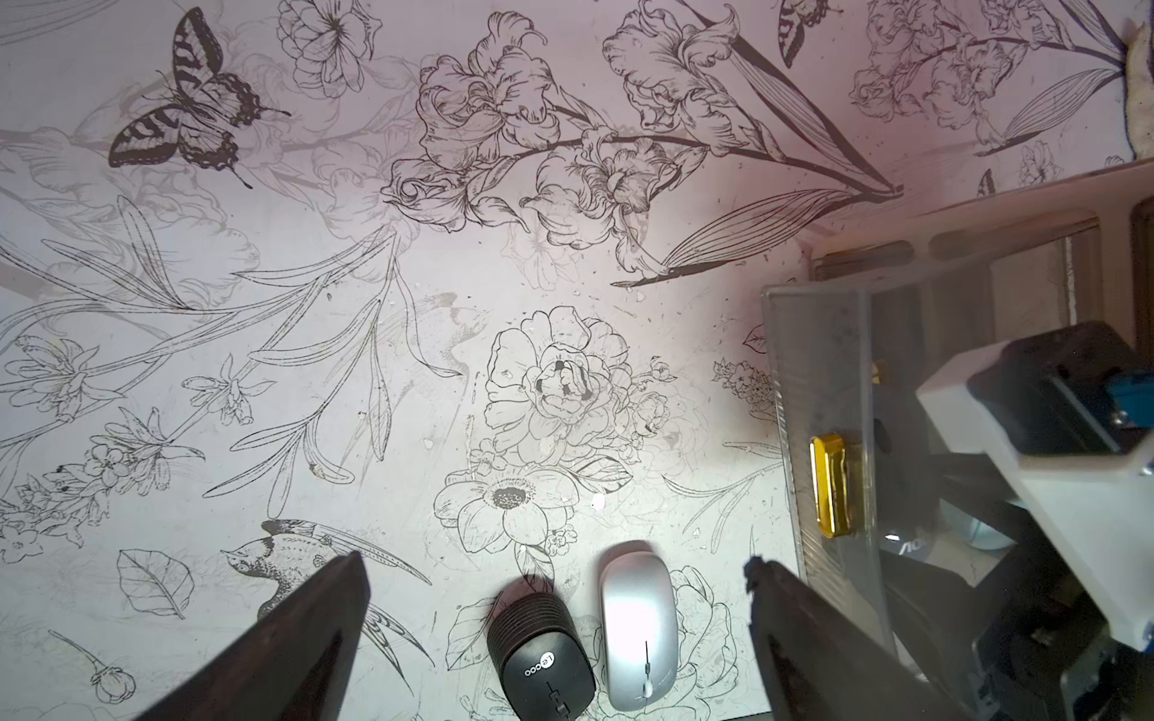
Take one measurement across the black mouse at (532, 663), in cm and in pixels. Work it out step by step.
Physical size ≈ 5.6 cm
Edges: (498, 677), (580, 646)
Apparent size = √((580 - 498)² + (677 - 646)²) = 88 px
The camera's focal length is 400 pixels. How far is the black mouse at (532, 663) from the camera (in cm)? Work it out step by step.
Depth = focal length × physical size / apparent size = 400 × 5.6 / 88 = 25.5 cm
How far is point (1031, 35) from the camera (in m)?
0.367
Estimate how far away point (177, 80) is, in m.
0.220
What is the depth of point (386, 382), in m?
0.257
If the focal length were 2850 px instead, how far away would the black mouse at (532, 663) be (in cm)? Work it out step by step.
Depth = focal length × physical size / apparent size = 2850 × 5.6 / 88 = 181.4 cm
